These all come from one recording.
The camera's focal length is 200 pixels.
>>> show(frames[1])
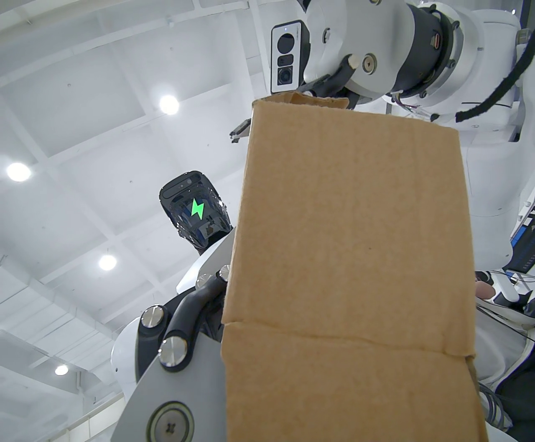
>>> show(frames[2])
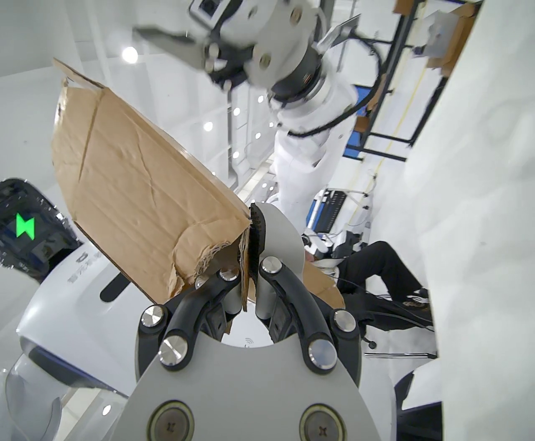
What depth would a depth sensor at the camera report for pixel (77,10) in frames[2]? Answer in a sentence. It's 1.92 meters away.
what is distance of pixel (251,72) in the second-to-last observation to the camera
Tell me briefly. Around 2.76 meters.
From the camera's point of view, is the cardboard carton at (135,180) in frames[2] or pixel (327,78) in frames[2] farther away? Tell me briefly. Farther: pixel (327,78) in frames[2]
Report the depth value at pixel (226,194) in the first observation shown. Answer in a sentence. It's roughly 3.45 meters from the lens.
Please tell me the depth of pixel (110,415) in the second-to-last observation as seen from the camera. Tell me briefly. Maybe 3.81 meters.
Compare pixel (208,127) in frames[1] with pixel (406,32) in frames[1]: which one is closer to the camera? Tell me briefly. Pixel (406,32) in frames[1].
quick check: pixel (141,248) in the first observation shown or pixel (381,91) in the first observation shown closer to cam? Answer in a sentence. Pixel (381,91) in the first observation shown is nearer the lens.
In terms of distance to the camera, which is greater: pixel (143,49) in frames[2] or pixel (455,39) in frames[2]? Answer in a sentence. Pixel (143,49) in frames[2] is further.
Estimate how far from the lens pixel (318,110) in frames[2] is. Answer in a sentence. Pixel (318,110) in frames[2] sits about 0.22 meters away.
